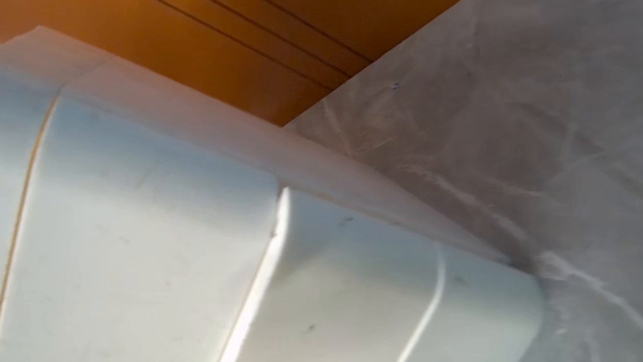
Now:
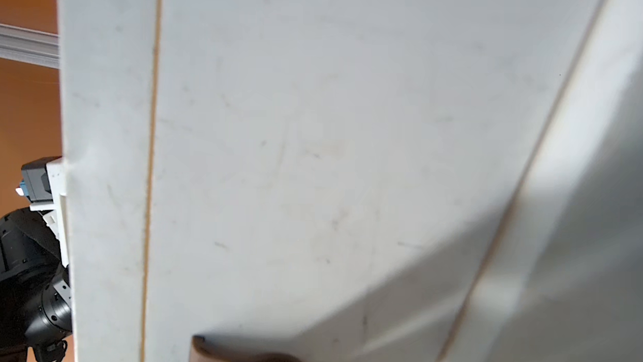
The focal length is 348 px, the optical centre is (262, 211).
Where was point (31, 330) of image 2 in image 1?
out of view
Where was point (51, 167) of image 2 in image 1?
out of view
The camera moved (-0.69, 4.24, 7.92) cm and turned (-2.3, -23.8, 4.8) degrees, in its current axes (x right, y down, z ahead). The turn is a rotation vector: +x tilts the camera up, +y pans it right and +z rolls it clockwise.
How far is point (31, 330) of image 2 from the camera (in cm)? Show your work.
Match in image 1: out of view, so can't triangulate
Depth ~ 33.9 cm
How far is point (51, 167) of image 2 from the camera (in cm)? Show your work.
Match in image 1: out of view, so can't triangulate
Depth ~ 28.5 cm
